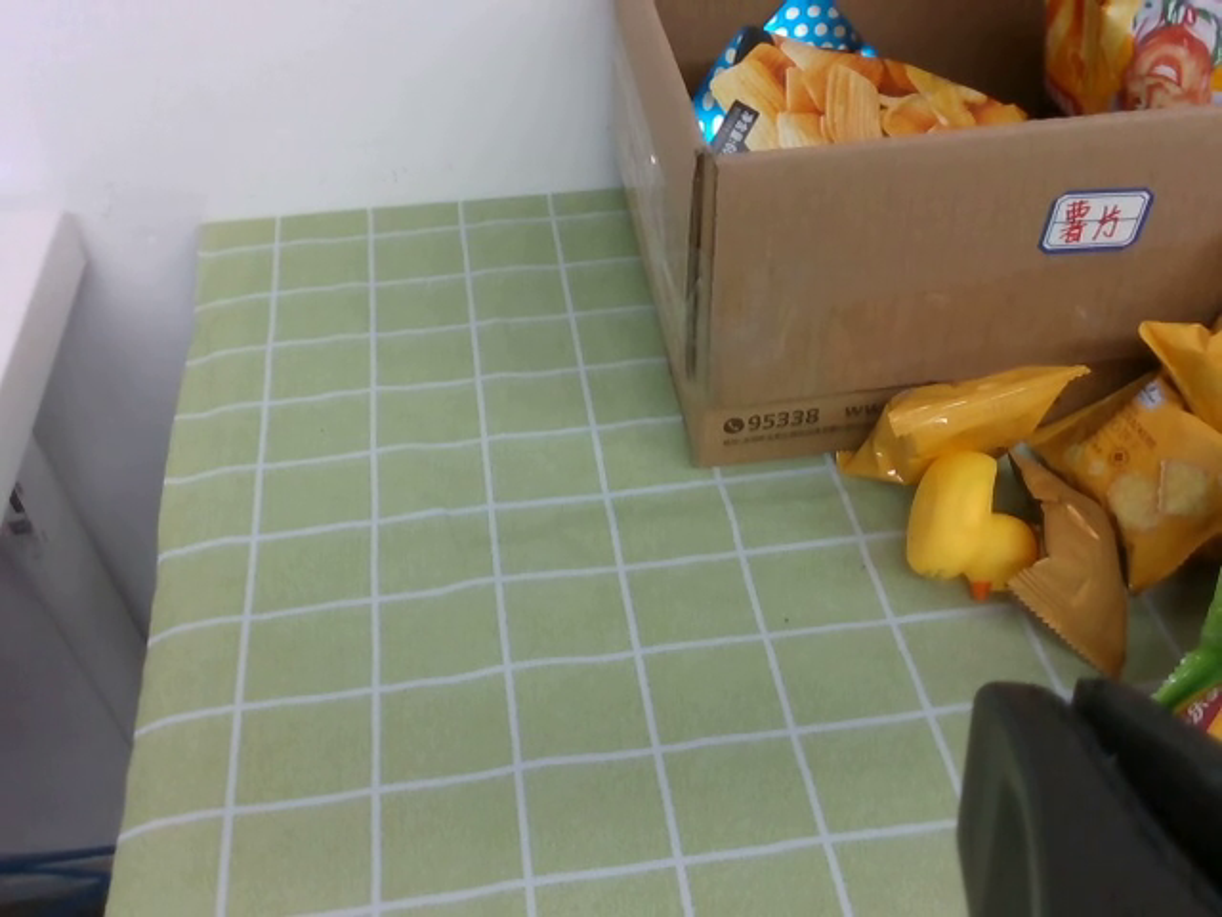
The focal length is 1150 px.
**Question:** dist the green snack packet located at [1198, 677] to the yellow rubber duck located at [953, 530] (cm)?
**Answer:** 9.4

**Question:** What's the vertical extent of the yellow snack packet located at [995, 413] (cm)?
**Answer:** 6.8

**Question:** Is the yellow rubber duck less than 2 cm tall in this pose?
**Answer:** No

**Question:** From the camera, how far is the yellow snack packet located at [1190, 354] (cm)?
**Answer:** 42.1

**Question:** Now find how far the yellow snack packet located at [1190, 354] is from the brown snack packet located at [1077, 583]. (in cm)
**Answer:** 9.3

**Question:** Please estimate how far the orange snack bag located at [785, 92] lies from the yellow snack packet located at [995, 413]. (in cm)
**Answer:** 18.5

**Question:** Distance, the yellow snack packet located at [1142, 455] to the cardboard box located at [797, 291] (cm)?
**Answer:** 14.9

